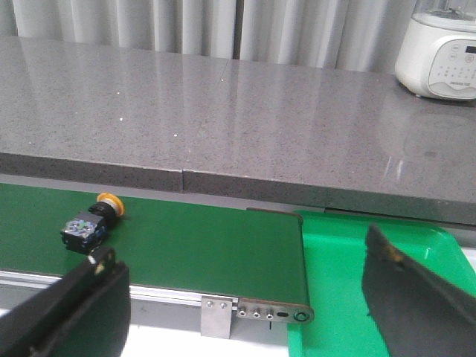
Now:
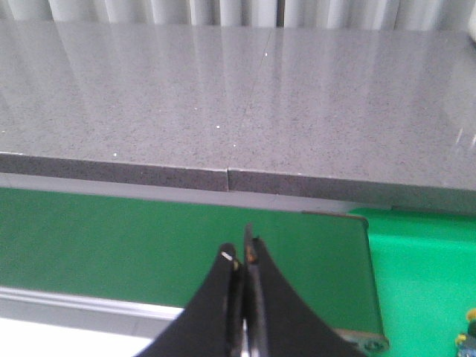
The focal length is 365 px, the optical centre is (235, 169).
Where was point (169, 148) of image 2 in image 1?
[129, 150]
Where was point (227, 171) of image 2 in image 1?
[181, 172]
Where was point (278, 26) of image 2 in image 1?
[234, 58]
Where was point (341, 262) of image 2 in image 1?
[277, 247]
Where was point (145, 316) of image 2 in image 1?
hidden
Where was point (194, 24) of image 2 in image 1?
[157, 50]
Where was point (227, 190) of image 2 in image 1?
[181, 190]
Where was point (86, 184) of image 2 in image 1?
[45, 181]
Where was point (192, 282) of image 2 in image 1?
[144, 262]
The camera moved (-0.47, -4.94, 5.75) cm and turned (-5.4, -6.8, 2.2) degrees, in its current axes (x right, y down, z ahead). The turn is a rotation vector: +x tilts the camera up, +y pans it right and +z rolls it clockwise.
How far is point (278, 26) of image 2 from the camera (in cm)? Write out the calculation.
In image 1: (234, 58)
Lens distortion: small
With the camera's turn undone = (234, 58) rotated by (5.4, 6.8, -2.2) degrees = (273, 18)
Disparity in y = 18 − 26 = -8 px, too small to triangulate
Depth by eye ≈ 101.9 cm
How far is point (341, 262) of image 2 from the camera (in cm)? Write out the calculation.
In image 1: (277, 247)
Lens distortion: small
With the camera's turn undone = (277, 247) rotated by (5.4, 6.8, -2.2) degrees = (323, 210)
Disparity in y = 210 − 262 = -52 px
Pixels from centre = 210 − 169 = 41 px
Depth = (focal length × move down − pixels from centre × move ahead) / disparity = (365 × (-4.94) − 41 × 5.75) / (-52) = (-1803.1 − 235.75) / (-52) = -2038.85 / (-52) = 39.2 cm
